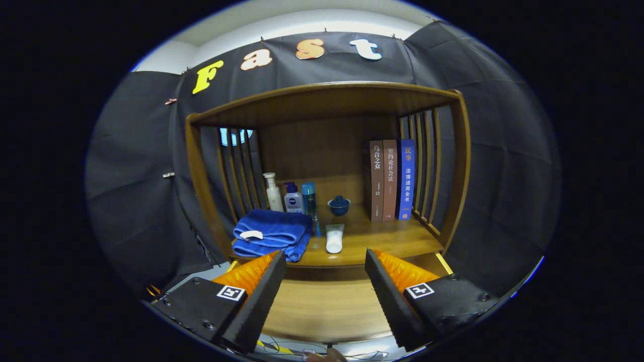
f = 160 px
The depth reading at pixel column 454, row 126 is 22.6 cm.
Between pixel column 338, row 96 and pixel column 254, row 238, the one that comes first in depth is pixel column 338, row 96.
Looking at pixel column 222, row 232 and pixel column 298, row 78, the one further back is pixel column 298, row 78.
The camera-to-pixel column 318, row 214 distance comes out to 54.5 cm.
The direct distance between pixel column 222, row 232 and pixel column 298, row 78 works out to 90.0 cm.
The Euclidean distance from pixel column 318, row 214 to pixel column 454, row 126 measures 48.7 cm.
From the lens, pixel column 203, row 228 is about 107.9 cm away.
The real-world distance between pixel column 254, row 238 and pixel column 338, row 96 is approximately 38.8 cm.
